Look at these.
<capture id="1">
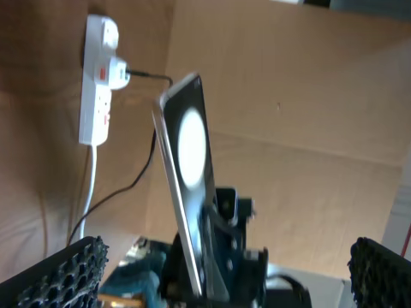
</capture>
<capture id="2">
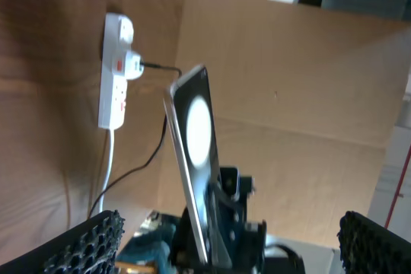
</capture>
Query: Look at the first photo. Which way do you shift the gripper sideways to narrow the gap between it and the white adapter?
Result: left
